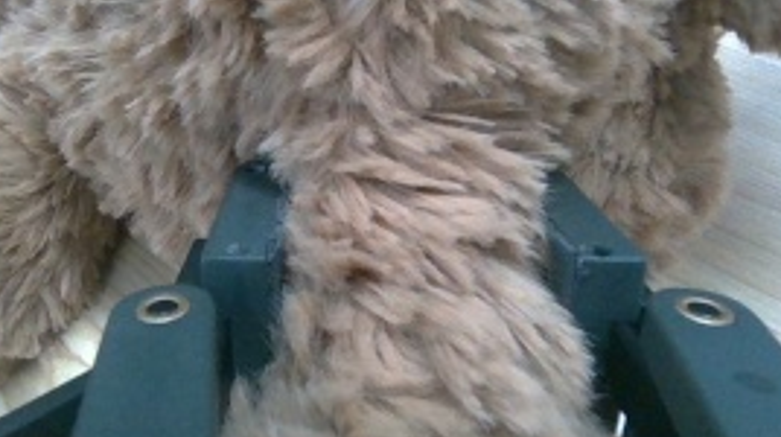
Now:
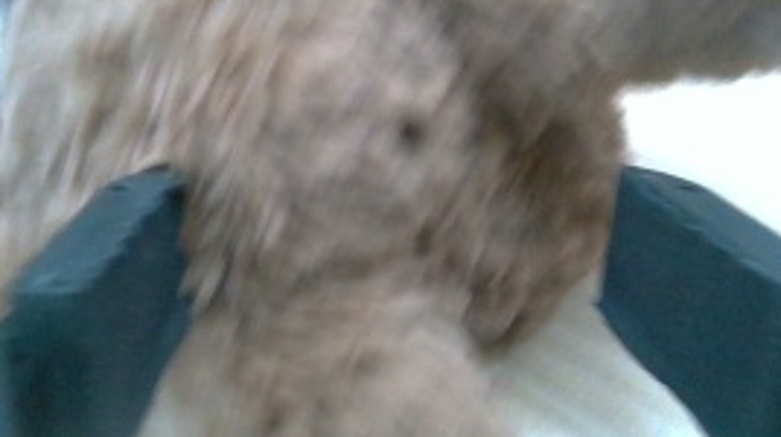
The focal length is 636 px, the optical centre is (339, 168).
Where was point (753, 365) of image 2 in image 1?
on the gripper
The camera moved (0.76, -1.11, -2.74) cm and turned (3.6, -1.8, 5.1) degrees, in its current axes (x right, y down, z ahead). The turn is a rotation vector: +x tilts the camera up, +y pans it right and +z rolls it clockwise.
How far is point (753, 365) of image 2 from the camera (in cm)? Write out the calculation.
Match in image 1: it moves with the camera, so can't triangulate
Estimated depth ≈ 6.9 cm
